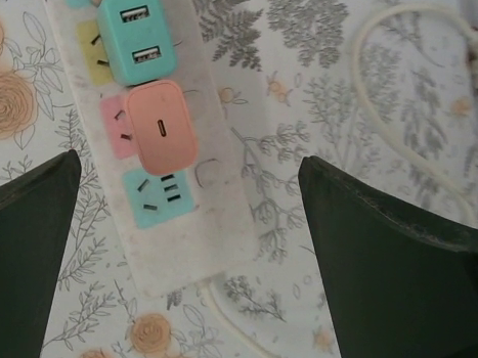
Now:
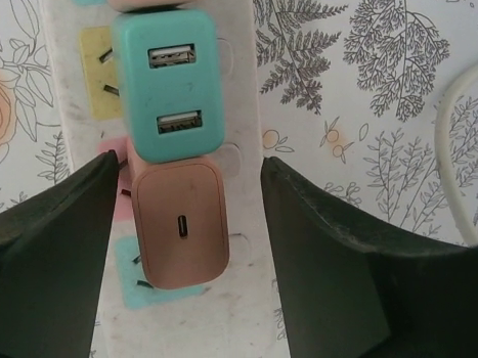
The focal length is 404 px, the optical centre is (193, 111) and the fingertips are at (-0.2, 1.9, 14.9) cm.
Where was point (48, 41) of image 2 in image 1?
[55, 35]
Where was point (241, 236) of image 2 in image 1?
[214, 160]
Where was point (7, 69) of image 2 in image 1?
[27, 69]
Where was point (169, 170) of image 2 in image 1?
[146, 89]
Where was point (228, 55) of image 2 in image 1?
[179, 28]
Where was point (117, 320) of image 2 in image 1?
[133, 239]
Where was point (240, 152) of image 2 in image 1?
[201, 96]
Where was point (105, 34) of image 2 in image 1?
[93, 25]
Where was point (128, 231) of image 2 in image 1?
[131, 166]
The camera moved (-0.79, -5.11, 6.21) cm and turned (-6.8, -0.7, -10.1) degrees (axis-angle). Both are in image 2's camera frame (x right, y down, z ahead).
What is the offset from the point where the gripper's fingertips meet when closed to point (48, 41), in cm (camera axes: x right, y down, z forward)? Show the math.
In image 1: (55, 35)
Lens distortion: small
With the camera's turn undone = (55, 35) rotated by (6.8, 0.7, 10.1) degrees = (76, -39)
Parallax in y = -39 - 41 = -80 px
Pixels from centre = -39 - 111 = -150 px
Depth = (focal length * move down - pixels from centre * move ahead) / parallax = (404 * (-5.11) - (-150) * 6.21) / (-80) = (-2064.44 - (-931.5)) / (-80) = -1132.94 / (-80) = 14.2 cm
Right of the camera = (x - centre x) * depth / focal length = (48 - 193) * 14.2 / 404 = -5.1 cm
Down from the camera = (y - centre y) * depth / focal length = (41 - 111) * 14.2 / 404 = -2.5 cm
From the fingertips = (right, down, depth) - fingertips = (-5.1, -2.5, 14.2) - (-0.2, 1.9, 14.9) = (-4.9, -4.4, -0.7) cm
Between the fingers? no
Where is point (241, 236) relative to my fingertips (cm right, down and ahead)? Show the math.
In image 1: (214, 160)
Lens distortion: small
With the camera's turn undone = (214, 160) rotated by (6.8, 0.7, 10.1) degrees = (214, 115)
Parallax in y = 115 - 236 = -121 px
Pixels from centre = 115 - 111 = 4 px
Depth = (focal length * move down - pixels from centre * move ahead) / parallax = (404 * (-5.11) - 4 * 6.21) / (-121) = (-2064.44 - 24.84) / (-121) = -2089.28 / (-121) = 17.3 cm
Right of the camera = (x - centre x) * depth / focal length = (241 - 193) * 17.3 / 404 = 2.1 cm
Down from the camera = (y - centre y) * depth / focal length = (236 - 111) * 17.3 / 404 = 5.4 cm
From the fingertips = (right, down, depth) - fingertips = (2.1, 5.4, 17.3) - (-0.2, 1.9, 14.9) = (2.3, 3.5, 2.4) cm
Between the fingers? no
